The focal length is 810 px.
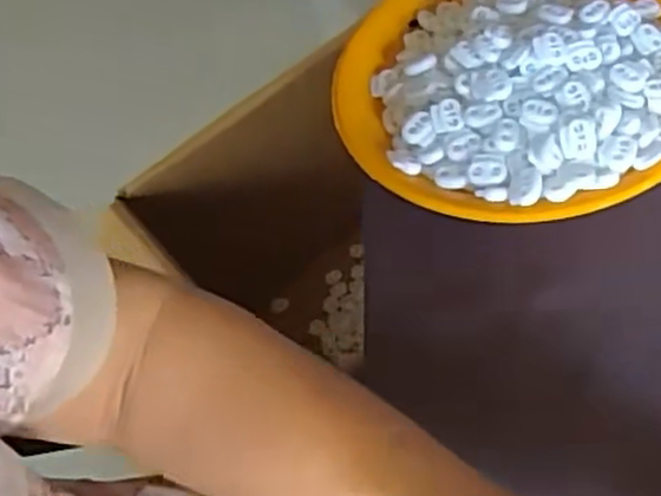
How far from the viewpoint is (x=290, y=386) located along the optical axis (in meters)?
0.337

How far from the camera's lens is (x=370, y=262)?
440mm

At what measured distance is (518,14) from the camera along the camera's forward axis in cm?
48.9

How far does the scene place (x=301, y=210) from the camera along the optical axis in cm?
98.6

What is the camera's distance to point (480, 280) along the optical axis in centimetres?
42.2

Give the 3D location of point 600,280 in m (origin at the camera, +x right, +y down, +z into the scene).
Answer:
(0.142, 0.018, 0.409)

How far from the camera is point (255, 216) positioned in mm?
1001

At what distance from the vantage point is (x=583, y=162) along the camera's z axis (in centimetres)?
40.8

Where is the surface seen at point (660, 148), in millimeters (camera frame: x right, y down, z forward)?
(176, -52, 403)

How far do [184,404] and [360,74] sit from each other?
0.256 m

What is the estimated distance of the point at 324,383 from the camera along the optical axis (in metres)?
0.339

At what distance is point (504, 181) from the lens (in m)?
0.426

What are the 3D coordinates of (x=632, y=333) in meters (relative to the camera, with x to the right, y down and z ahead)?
(0.152, 0.044, 0.391)
